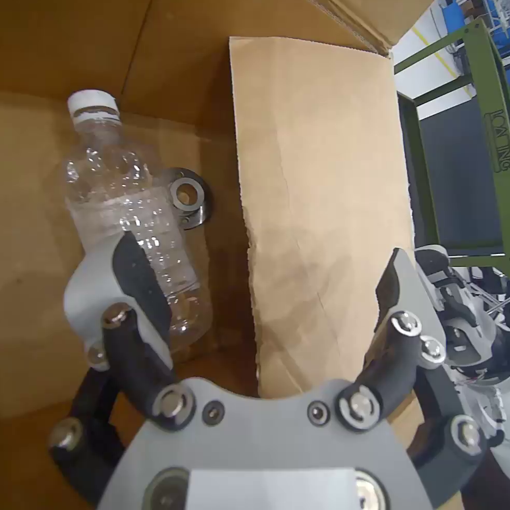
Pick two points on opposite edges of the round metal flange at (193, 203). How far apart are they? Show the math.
Actual size ~ 5.5 cm
Edges: (180, 168), (201, 224)
Size in the image = sqrt((201 - 180)**2 + (224 - 168)**2) = 60 px
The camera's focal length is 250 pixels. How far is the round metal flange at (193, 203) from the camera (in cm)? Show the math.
Depth = focal length * actual size / size in the image = 250 * 5.5 / 60 = 22.9 cm
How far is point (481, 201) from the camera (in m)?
1.01
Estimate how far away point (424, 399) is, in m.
0.07
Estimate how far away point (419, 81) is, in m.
2.53
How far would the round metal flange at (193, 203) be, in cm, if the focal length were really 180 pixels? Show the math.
Depth = focal length * actual size / size in the image = 180 * 5.5 / 60 = 16.5 cm
